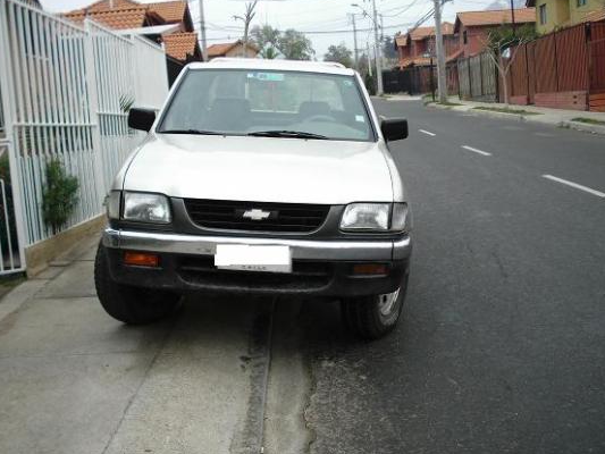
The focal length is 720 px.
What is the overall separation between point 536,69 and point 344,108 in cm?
2668

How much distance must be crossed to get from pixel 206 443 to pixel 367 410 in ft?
2.69

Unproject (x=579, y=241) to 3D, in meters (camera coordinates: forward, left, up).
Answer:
(6.64, -2.53, -0.13)

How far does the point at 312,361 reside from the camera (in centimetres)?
420

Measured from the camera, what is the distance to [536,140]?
53.2ft

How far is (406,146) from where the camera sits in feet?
52.4

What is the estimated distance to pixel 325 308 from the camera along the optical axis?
5158 millimetres

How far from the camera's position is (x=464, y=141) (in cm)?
1675

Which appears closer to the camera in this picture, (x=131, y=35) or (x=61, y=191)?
(x=61, y=191)

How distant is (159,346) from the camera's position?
4.30m

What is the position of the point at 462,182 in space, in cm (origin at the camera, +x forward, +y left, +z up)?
(1053, -233, 65)

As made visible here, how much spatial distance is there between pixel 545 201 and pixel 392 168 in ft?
16.3

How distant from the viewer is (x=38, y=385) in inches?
148

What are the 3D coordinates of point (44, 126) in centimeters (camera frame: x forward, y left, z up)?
(639, 230, 90)

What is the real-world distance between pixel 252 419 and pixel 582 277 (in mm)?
3210

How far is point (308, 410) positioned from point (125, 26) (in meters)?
20.9

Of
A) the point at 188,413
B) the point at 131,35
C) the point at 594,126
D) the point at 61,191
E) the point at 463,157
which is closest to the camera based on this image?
the point at 188,413

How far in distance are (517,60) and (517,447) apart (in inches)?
1247

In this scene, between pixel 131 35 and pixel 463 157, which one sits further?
pixel 463 157

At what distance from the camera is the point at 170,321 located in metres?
4.75

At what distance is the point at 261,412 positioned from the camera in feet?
11.5

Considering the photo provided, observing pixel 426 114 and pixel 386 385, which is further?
pixel 426 114

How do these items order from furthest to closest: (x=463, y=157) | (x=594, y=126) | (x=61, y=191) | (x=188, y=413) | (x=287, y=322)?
1. (x=594, y=126)
2. (x=463, y=157)
3. (x=61, y=191)
4. (x=287, y=322)
5. (x=188, y=413)
